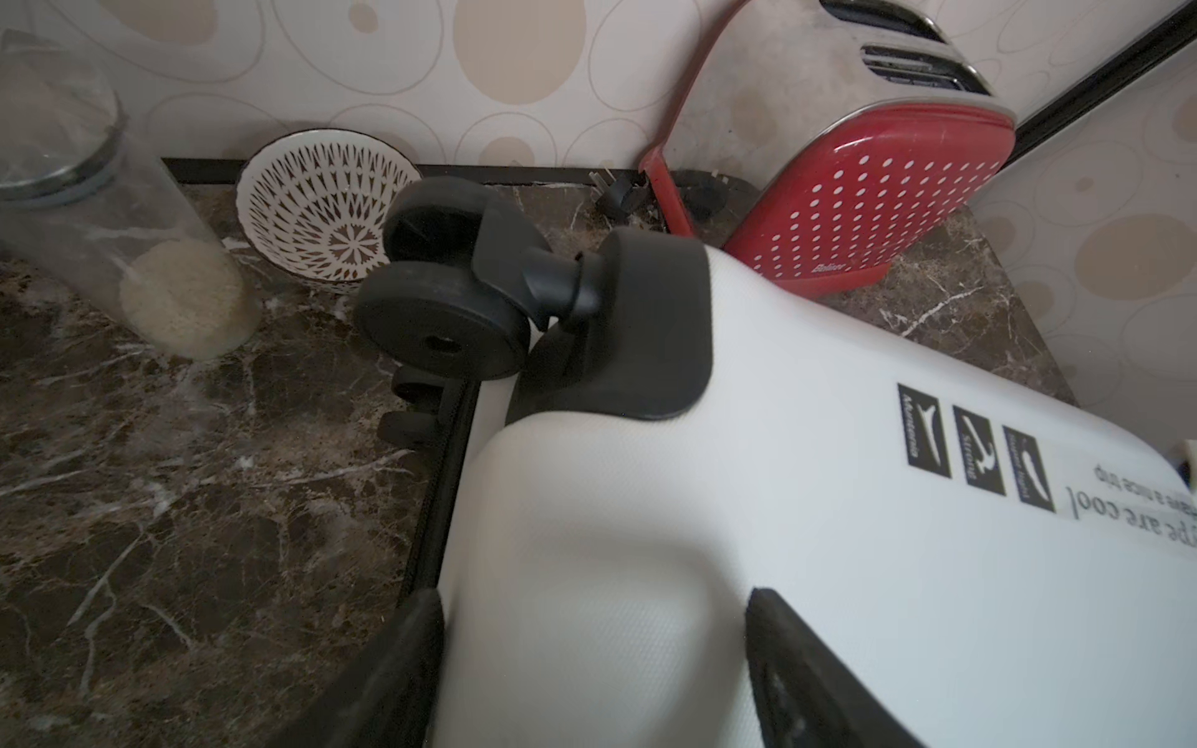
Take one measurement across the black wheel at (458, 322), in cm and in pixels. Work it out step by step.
Real size ≈ 4.8 cm
Endpoints: (355, 308), (529, 333)
Apparent size = √((529 - 355)² + (333 - 308)²) = 176 px
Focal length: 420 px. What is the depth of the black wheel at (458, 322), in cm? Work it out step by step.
Depth = focal length × real size / apparent size = 420 × 4.8 / 176 = 11.5 cm
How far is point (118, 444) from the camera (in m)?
0.248
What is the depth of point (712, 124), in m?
0.360
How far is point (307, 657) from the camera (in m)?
0.244
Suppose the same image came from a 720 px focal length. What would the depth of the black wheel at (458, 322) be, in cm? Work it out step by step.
Depth = focal length × real size / apparent size = 720 × 4.8 / 176 = 19.6 cm
